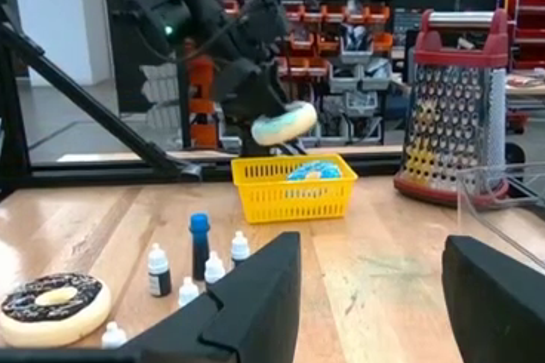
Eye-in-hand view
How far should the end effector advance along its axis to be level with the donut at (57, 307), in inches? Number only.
8.5

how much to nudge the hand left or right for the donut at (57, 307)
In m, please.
left 0.218

